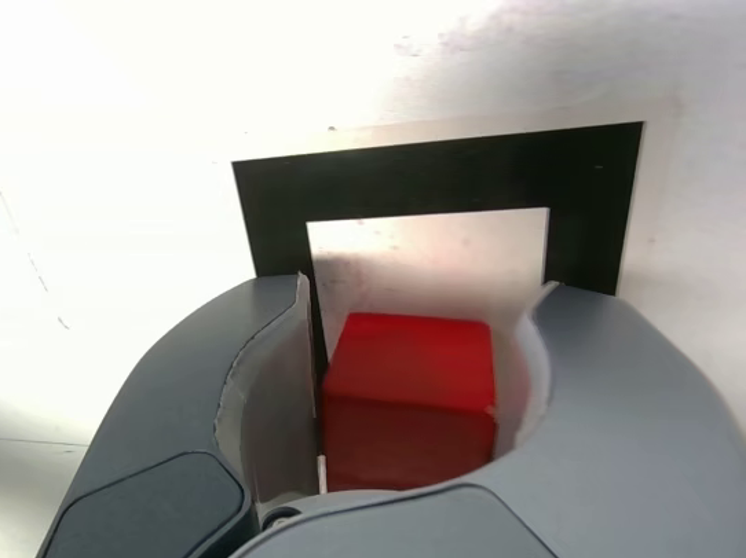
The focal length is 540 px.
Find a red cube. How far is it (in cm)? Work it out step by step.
Position in the image: (408, 422)
Edges: (324, 402), (494, 402)
Size in the image = 494 − 324 = 170 px
True size ≈ 3.9 cm
Depth = focal length × true size ÷ size in the image = 540 × 3.9 ÷ 170 = 12.4 cm
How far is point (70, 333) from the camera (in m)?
0.192
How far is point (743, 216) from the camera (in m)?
0.121
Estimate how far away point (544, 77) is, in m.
0.116
